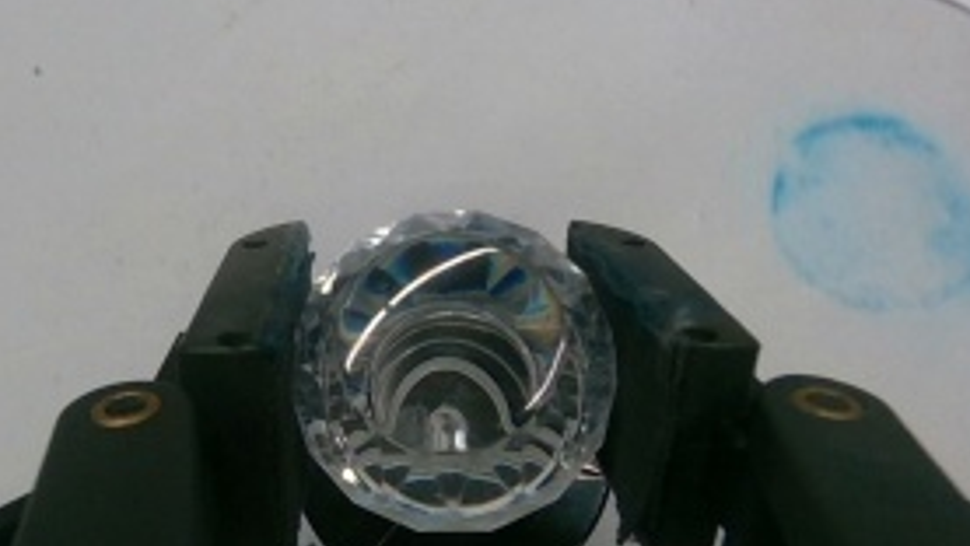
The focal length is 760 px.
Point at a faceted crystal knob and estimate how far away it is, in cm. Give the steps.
Location: (453, 341)
Edges: (453, 215), (453, 530)
Size in the image = 530 - 215 = 315 px
True size: about 4.0 cm
Depth = focal length * true size / size in the image = 760 * 4.0 / 315 = 9.7 cm
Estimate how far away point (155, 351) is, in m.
0.175
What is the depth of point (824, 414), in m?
0.076
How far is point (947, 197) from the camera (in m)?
0.166
